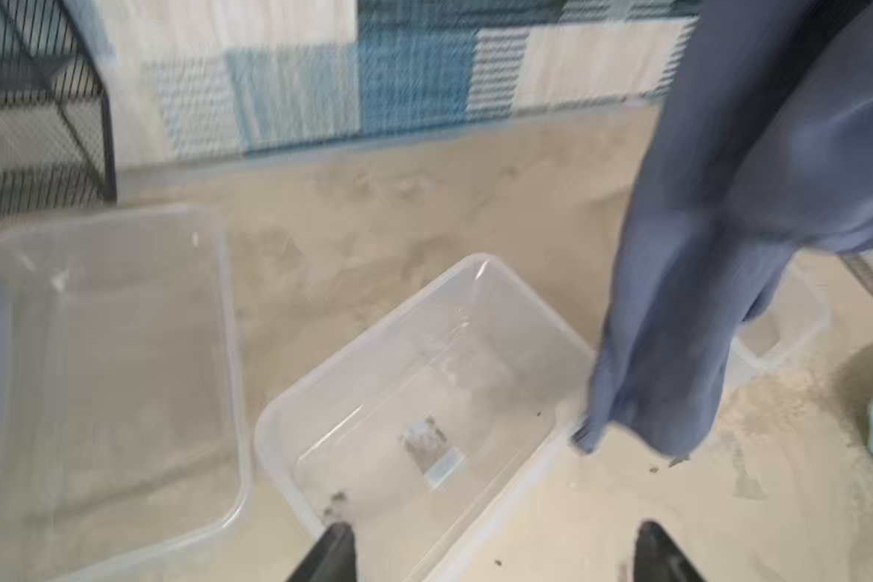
Input: fingertips—the small scrap at column 432, row 444 distance in m?
Output: 0.332 metres
